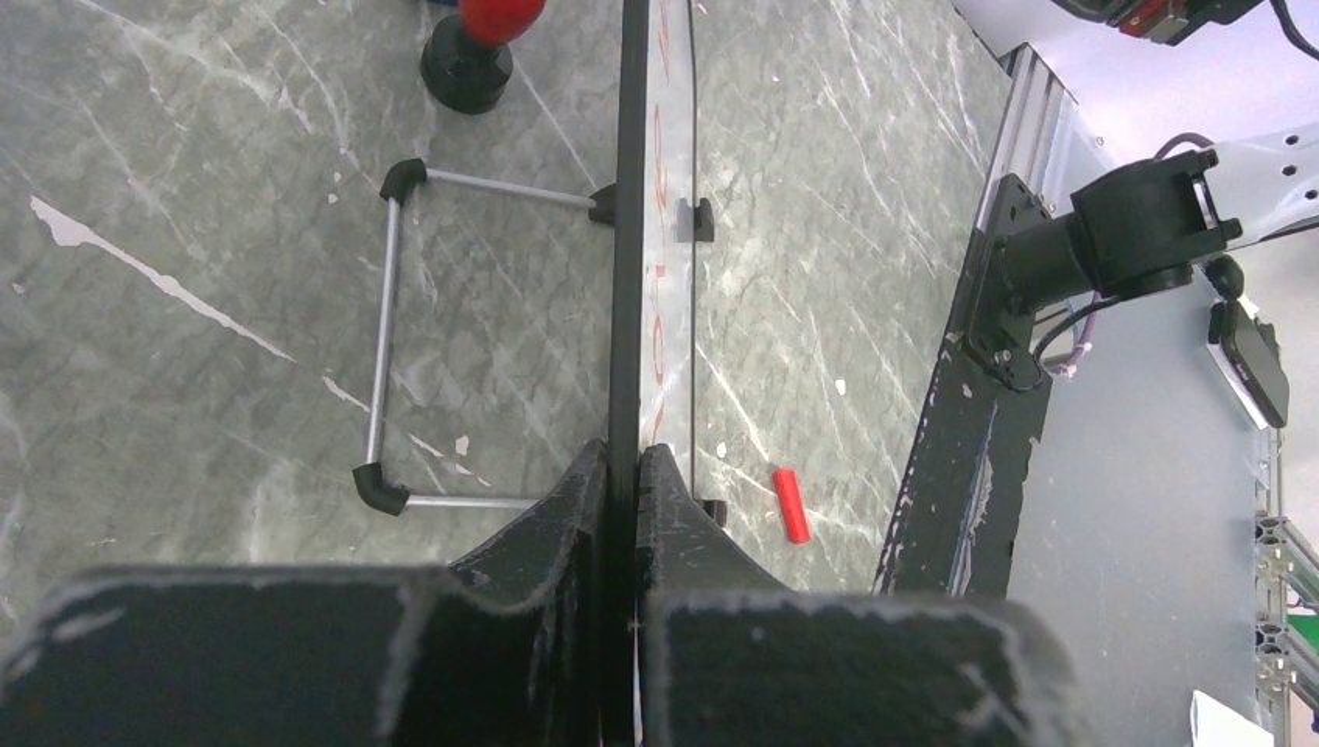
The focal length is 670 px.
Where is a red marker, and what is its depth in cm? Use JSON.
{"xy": [784, 478], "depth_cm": 37.6}
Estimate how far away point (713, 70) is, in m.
0.42
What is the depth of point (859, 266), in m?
0.46
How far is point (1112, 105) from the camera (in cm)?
69.1
